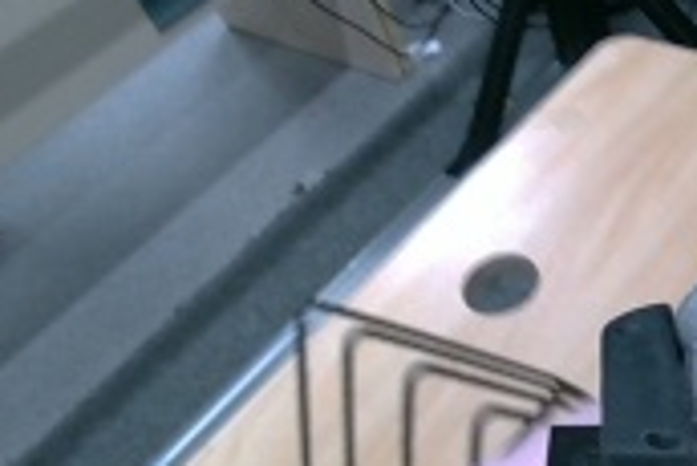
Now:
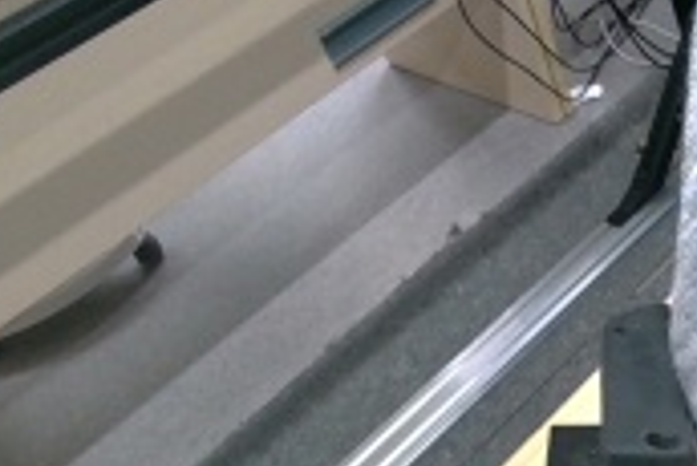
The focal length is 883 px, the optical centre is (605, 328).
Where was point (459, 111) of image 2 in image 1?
[299, 71]
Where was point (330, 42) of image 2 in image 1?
[149, 5]
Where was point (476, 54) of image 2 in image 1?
[308, 14]
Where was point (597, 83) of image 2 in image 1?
[435, 38]
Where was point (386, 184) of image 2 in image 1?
[228, 147]
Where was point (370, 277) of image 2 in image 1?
[215, 239]
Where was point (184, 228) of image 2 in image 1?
[17, 201]
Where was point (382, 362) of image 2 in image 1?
[231, 320]
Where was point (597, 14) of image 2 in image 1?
out of view
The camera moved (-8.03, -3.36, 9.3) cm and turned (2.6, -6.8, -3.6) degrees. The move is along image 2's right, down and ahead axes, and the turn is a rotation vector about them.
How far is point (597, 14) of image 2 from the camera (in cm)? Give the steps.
Same point in image 1: out of view, so can't triangulate
Depth by eye ≈ 192.7 cm
